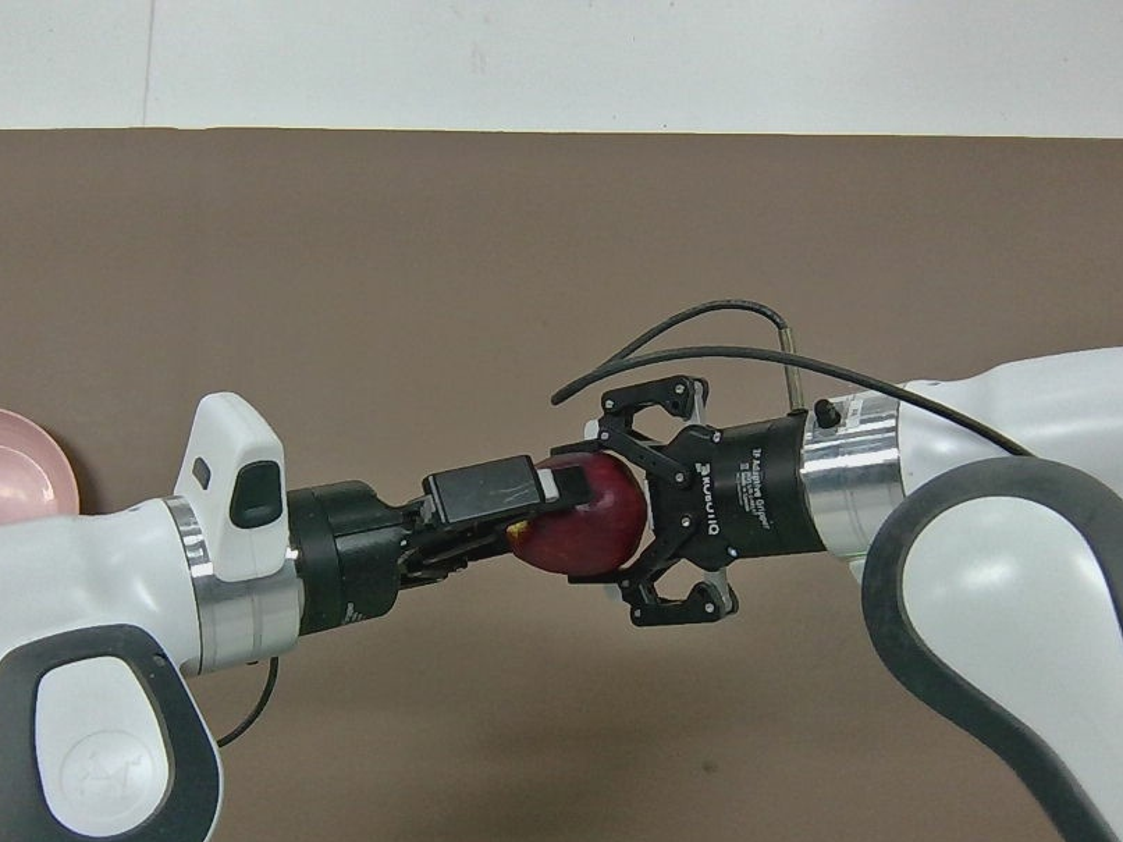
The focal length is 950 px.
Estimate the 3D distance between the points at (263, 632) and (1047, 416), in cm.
36.9
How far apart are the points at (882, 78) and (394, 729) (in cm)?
78.8
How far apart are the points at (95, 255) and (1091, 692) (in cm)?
89.7
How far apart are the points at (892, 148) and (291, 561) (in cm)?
76.3
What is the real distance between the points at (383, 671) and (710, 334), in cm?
43.5
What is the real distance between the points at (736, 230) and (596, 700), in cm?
46.8
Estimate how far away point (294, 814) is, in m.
0.841
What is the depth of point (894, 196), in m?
0.926
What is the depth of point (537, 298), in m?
0.905
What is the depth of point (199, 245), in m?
0.912
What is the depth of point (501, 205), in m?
0.925
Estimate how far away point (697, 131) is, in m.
0.935
